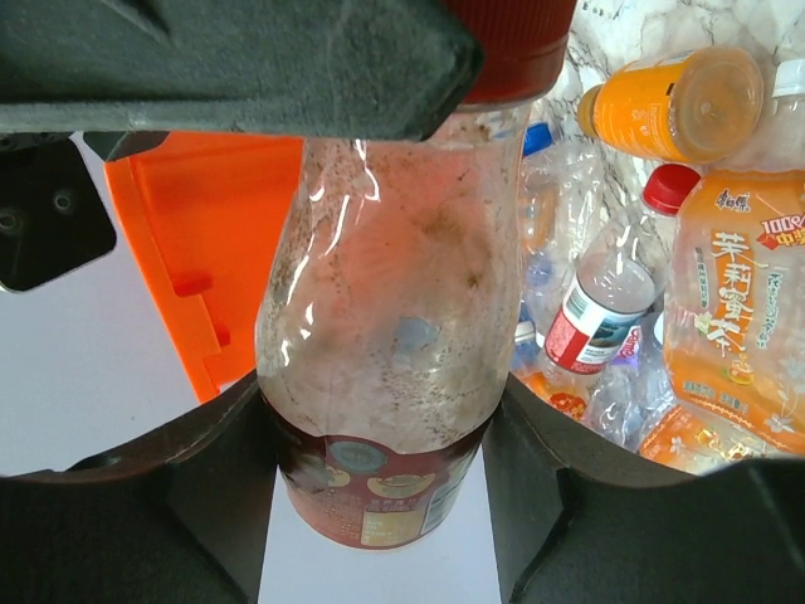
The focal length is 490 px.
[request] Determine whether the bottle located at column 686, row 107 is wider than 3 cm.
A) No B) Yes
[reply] B) Yes
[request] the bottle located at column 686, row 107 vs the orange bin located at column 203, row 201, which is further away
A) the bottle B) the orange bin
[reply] B) the orange bin
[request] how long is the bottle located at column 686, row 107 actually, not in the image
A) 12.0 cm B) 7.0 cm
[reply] A) 12.0 cm
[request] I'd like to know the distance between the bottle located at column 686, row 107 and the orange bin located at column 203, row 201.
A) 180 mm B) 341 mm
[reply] B) 341 mm
